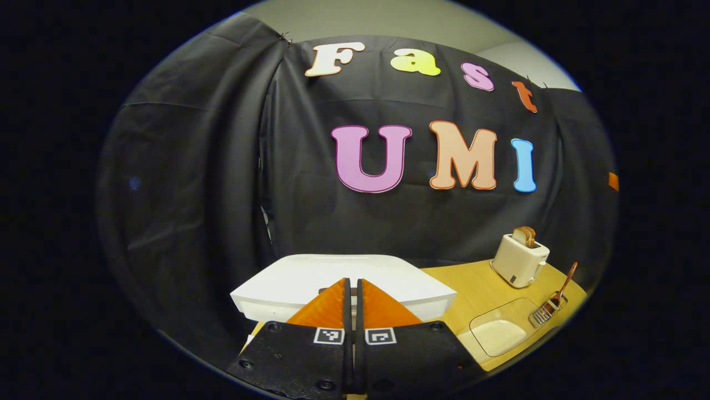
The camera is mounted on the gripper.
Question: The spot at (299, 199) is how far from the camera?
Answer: Somewhere near 67.1 centimeters.

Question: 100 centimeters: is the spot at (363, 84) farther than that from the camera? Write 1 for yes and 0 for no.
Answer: 0

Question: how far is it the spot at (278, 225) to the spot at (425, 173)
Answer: Somewhere around 61.5 centimeters.

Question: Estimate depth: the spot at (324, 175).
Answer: Maybe 65.6 centimeters.

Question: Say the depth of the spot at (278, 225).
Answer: The camera is 67.4 centimeters from the spot at (278, 225).

